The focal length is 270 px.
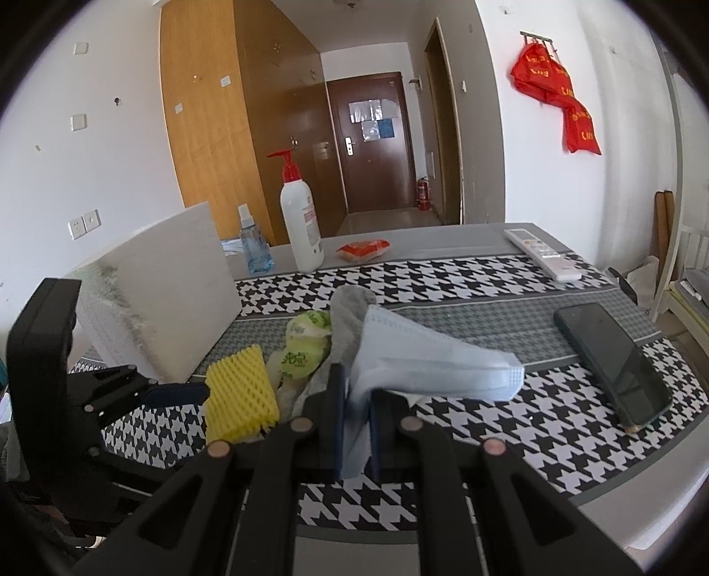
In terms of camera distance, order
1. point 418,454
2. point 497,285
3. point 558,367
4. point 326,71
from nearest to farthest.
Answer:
point 418,454
point 558,367
point 497,285
point 326,71

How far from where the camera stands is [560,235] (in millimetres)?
1155

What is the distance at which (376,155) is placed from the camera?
3.337m

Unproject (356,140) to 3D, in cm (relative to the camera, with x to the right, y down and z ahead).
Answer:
(1.3, -220.9, 324.8)

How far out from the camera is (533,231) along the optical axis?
45.5 centimetres

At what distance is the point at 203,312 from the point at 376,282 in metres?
0.228

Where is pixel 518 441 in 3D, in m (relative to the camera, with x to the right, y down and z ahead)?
(0.112, 0.097, 0.144)

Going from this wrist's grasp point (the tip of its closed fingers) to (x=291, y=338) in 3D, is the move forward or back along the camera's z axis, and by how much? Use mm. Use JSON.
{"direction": "forward", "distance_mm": 77}

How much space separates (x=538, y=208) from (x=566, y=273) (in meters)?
1.152

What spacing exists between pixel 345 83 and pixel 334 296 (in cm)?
389.1

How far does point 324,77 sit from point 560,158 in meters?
3.308

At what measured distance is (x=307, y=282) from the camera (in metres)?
0.401

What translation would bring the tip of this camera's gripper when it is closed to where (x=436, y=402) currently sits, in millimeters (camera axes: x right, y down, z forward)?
(61, 41, 62)

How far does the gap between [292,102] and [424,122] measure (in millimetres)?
1866

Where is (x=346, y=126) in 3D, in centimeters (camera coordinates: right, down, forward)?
(-11.4, -238.4, 315.2)

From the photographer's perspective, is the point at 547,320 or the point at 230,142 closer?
the point at 547,320

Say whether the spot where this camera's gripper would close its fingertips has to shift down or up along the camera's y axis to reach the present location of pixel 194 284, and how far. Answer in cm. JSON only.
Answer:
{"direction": "up", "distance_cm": 5.6}

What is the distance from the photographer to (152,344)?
203 millimetres

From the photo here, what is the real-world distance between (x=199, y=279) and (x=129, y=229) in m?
1.247

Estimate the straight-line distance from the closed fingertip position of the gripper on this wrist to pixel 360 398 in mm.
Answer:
33

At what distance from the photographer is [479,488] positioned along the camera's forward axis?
5.8cm

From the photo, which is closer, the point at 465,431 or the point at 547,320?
the point at 465,431

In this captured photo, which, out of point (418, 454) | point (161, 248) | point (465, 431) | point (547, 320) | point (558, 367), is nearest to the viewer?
point (418, 454)

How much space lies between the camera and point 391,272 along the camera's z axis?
1.269ft

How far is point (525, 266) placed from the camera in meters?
0.343

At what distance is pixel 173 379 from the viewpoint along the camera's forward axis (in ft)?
0.741

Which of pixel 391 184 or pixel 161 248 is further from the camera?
pixel 391 184
